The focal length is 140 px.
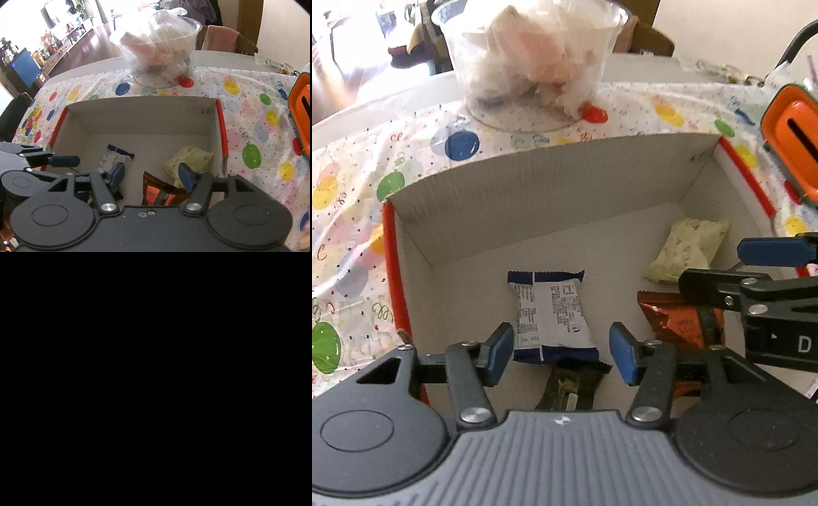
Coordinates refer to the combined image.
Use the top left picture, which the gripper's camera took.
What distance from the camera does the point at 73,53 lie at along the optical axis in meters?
2.595

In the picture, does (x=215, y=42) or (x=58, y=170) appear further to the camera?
(x=215, y=42)

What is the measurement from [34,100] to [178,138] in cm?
67.2

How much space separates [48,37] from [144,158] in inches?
135.45

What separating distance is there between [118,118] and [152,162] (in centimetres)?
10.7

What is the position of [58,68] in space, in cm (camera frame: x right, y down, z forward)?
(-191.2, -131.0, 229.8)

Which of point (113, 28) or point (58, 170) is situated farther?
point (113, 28)

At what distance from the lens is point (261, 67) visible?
0.371m

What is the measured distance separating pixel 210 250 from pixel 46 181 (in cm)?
14.5

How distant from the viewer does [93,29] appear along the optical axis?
3.257 meters

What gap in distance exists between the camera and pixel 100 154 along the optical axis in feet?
0.990

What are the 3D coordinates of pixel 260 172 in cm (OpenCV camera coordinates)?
(21.3, 7.9, 21.8)

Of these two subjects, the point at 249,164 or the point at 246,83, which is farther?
the point at 246,83

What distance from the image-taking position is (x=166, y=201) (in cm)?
18.4

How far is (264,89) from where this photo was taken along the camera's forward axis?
0.318m

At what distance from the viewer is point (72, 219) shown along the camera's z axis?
0.043 m

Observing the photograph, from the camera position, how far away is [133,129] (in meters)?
0.295
